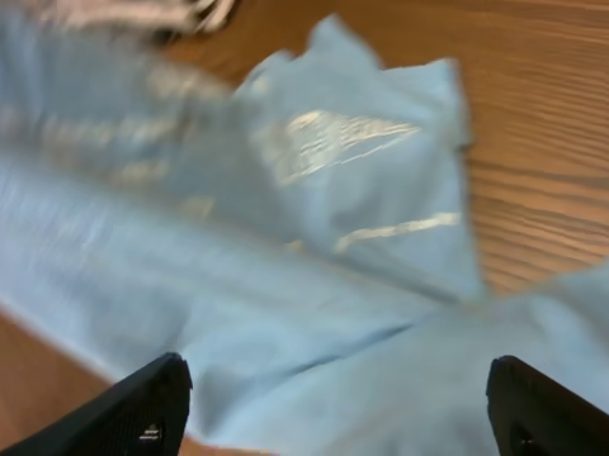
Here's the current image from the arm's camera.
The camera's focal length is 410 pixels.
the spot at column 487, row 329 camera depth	22.1 centimeters
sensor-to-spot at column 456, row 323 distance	23.0 centimeters
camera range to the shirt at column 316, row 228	28.8 centimeters
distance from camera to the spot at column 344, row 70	31.1 centimeters
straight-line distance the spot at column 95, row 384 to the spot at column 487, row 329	33.7 centimeters
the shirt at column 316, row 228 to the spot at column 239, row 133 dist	10.5 centimeters
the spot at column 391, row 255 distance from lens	26.0 centimeters
